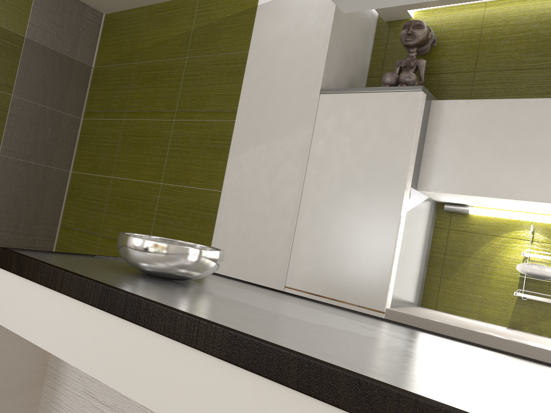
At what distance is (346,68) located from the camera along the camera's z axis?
263 centimetres

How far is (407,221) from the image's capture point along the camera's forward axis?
2.16 meters

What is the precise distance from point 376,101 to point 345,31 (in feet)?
1.85

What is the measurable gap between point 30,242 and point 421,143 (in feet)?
9.20

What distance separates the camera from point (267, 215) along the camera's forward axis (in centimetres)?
251

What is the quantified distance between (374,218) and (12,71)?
2.65 m

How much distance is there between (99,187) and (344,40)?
1.97 m

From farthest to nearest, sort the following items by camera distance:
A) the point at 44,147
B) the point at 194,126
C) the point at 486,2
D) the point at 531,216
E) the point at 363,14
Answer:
the point at 44,147 → the point at 194,126 → the point at 363,14 → the point at 486,2 → the point at 531,216

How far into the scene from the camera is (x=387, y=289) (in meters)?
2.07

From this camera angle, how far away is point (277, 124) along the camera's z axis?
8.41 feet

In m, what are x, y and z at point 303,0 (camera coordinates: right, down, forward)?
(0.15, -1.12, 2.59)

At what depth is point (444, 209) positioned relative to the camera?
7.92 feet

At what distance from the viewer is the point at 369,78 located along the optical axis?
2818 millimetres

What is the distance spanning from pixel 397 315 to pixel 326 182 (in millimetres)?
710

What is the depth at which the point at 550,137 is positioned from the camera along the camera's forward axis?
6.30 feet

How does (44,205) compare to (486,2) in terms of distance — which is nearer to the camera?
(486,2)

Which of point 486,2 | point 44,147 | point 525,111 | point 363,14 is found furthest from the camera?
point 44,147

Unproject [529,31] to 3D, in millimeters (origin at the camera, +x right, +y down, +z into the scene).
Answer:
(1248, -859, 2347)

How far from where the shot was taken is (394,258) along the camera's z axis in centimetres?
208

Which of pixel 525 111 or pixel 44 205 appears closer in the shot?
pixel 525 111

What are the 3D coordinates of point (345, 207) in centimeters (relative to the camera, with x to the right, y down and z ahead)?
(33, 1, 225)

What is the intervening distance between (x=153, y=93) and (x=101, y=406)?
2.34 m
